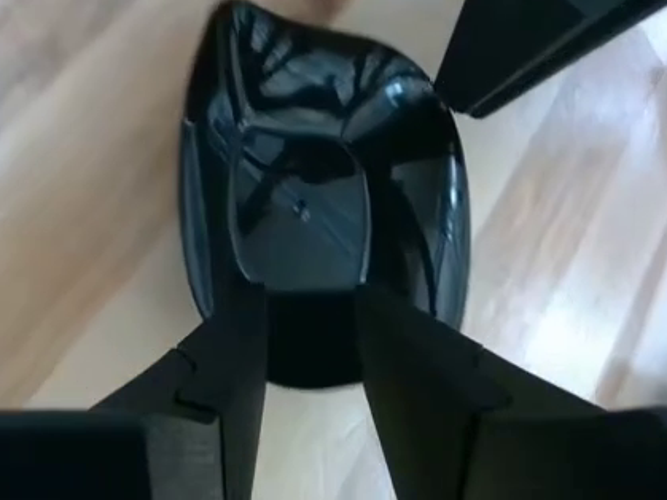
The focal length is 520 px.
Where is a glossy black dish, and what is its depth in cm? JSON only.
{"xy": [325, 196], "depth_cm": 12.0}
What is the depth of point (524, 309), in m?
0.190
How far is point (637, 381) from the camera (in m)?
0.221
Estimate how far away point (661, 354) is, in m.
0.229
